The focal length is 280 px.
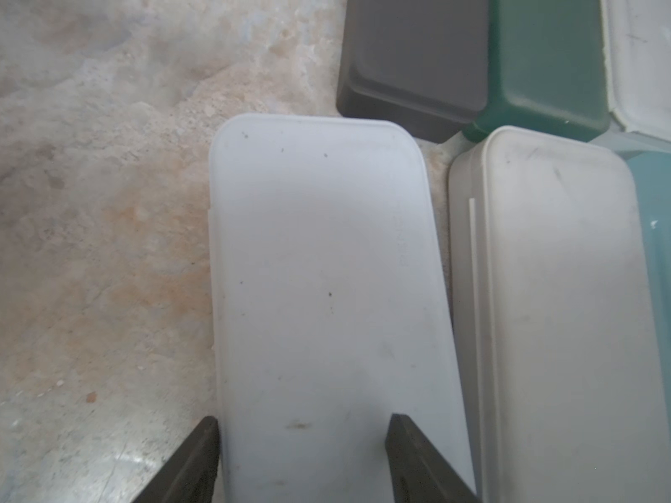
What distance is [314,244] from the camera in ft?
0.331

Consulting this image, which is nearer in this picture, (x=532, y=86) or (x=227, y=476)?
(x=227, y=476)

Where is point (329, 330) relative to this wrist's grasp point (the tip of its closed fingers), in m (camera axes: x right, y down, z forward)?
(0.008, -0.030, 0.003)

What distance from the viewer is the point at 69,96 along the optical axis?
0.364 ft

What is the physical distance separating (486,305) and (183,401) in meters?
0.131

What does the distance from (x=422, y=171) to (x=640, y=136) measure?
0.147 meters

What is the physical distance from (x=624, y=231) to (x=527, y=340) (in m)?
0.078

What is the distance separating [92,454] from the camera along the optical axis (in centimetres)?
9.1

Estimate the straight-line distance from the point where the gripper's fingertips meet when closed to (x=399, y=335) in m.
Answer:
0.043

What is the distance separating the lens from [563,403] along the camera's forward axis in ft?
0.405

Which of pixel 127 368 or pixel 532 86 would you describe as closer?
pixel 127 368

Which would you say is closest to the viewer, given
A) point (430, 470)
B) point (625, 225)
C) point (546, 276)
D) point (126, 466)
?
point (430, 470)

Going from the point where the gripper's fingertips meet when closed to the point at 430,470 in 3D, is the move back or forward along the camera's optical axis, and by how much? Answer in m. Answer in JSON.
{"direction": "back", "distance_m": 0.024}

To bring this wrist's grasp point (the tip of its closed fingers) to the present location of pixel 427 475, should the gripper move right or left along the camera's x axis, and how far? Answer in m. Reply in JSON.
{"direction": "right", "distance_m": 0.032}

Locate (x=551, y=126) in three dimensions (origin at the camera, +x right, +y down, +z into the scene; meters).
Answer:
(0.108, -0.059, 0.159)

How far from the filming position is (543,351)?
12.5cm

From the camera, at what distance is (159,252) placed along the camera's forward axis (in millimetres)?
111

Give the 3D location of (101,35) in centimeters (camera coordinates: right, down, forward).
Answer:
(-10.6, -9.1, 12.0)

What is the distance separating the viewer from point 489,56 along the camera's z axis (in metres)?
0.153

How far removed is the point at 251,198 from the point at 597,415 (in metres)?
0.163

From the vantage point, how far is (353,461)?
0.290ft

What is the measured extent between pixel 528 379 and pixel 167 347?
0.145 meters

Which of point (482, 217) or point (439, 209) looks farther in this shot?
point (439, 209)

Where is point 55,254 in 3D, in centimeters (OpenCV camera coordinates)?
(-11.0, 0.1, 9.9)

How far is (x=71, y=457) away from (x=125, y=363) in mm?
34

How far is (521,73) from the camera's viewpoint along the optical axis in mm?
152

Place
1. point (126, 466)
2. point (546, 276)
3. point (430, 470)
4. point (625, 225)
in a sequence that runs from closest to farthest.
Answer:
point (430, 470) → point (126, 466) → point (546, 276) → point (625, 225)
